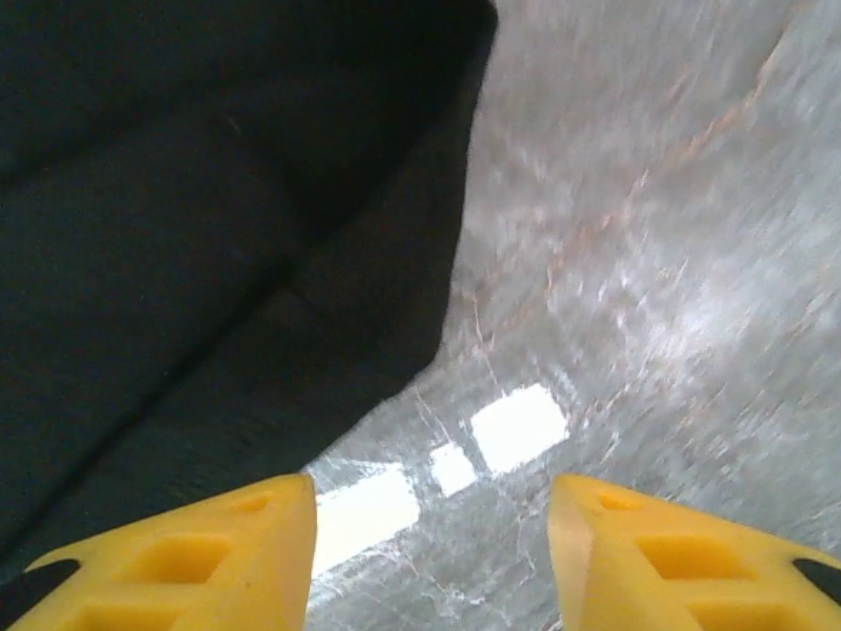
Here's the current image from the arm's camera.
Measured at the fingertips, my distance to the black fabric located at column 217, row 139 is 9 centimeters.
